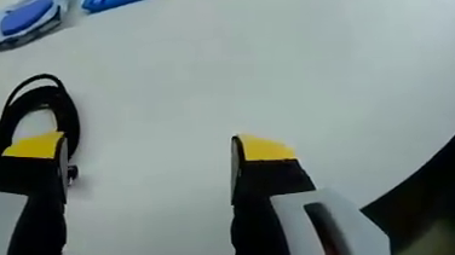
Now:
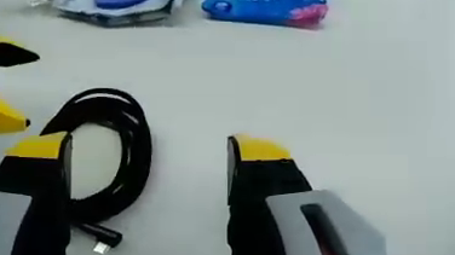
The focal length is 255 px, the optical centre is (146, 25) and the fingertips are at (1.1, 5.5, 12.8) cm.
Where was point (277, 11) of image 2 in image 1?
out of view
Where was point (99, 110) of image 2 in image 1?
[35, 98]
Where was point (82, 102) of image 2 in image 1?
[19, 99]
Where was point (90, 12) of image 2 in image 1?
[0, 40]
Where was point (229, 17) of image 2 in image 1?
[104, 7]
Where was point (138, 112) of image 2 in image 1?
[63, 91]
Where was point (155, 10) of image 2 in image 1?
[49, 20]
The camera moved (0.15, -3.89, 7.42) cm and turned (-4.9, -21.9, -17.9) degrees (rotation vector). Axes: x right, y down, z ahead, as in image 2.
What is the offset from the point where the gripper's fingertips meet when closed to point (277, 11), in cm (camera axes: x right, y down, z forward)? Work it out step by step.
In image 1: out of view, so can't triangulate
Estimated depth ≈ 21.7 cm
Right of the camera ≈ 12.3 cm
Down from the camera ≈ -1.3 cm
From the fingertips = (right, down, depth) - fingertips = (12.3, -1.3, 21.7) - (1.1, 5.5, 12.8) = (11.2, -6.8, 8.9) cm
Between the fingers? no
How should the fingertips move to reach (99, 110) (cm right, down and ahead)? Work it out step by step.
In image 1: (35, 98)
Lens distortion: noticeable, but triangulation still works here
Without the rotation = (35, 98) rotated by (4.9, 21.9, 17.9) degrees = (127, 50)
Shift in y = 50 - 110 = -60 px
Pixels from centre = 50 - 25 = 25 px
Depth = (focal length × move down - pixels from centre × move ahead) / shift = (255 × (-3.89) - 25 × 7.42) / (-60) = (-991.95 - 185.5) / (-60) = -1177.45 / (-60) = 19.6 cm
Right of the camera ≈ -3.8 cm
Down from the camera ≈ 6.9 cm
From the fingertips = (right, down, depth) - fingertips = (-3.8, 6.9, 19.6) - (1.1, 5.5, 12.8) = (-4.9, 1.4, 6.8) cm
Between the fingers? no
